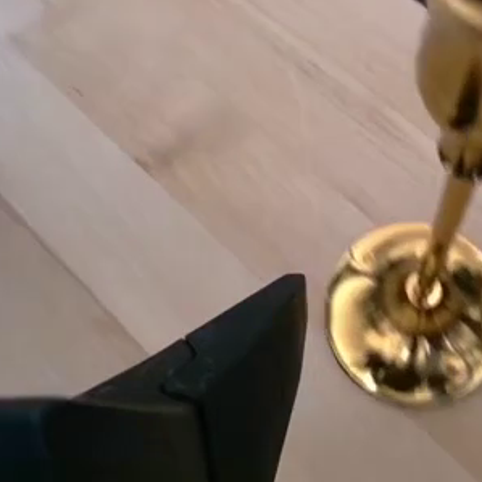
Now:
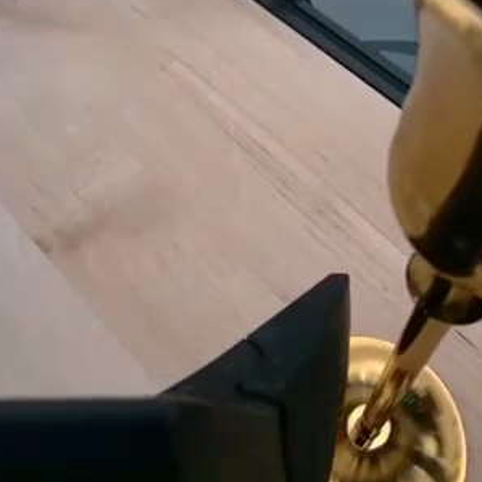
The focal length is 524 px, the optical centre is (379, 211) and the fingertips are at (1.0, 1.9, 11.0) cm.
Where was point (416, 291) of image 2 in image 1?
[447, 161]
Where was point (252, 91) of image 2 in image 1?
[300, 12]
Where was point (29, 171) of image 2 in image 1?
[121, 103]
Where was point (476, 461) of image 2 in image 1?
out of view
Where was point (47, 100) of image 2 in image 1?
[124, 38]
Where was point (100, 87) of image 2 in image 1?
[167, 22]
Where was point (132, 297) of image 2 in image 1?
[223, 203]
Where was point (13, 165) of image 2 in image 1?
[107, 99]
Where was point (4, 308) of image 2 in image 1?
[124, 218]
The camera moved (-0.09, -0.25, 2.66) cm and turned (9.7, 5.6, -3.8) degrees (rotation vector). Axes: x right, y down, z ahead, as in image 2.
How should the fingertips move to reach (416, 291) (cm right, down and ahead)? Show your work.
Same point in image 1: (447, 161)
Lens distortion: small
Corrected for the turn = (447, 161) rotated by (-9.7, -5.6, 3.8) degrees = (395, 253)
Disparity in y = 253 - 291 = -38 px
Pixels from centre = 253 - 211 = 42 px
Depth = (focal length * move down - pixels from centre * move ahead) / disparity = (524 * (-0.25) - 42 * 2.66) / (-38) = (-131 - 111.72) / (-38) = -242.72 / (-38) = 6.4 cm
Right of the camera = (x - centre x) * depth / focal length = (416 - 379) * 6.4 / 524 = 0.5 cm
Down from the camera = (y - centre y) * depth / focal length = (291 - 211) * 6.4 / 524 = 1.0 cm
Offset = (right, down, depth) - fingertips = (0.5, 1.0, 6.4) - (1.0, 1.9, 11.0) = (-0.5, -0.9, -4.6) cm
Would the fingertips close on that exact spot? no
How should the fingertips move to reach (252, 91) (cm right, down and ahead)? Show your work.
Same point in image 1: (300, 12)
Lens distortion: small, but the parallax is too slight for a reliable depth
Depth: about 24.2 cm
Right of the camera = (x - centre x) * depth / focal length = (252 - 379) * 24.2 / 524 = -5.9 cm
Down from the camera = (y - centre y) * depth / focal length = (91 - 211) * 24.2 / 524 = -5.5 cm
Offset = (right, down, depth) - fingertips = (-5.9, -5.5, 24.2) - (1.0, 1.9, 11.0) = (-6.9, -7.4, 13.2) cm
Would the fingertips close on that exact spot? no
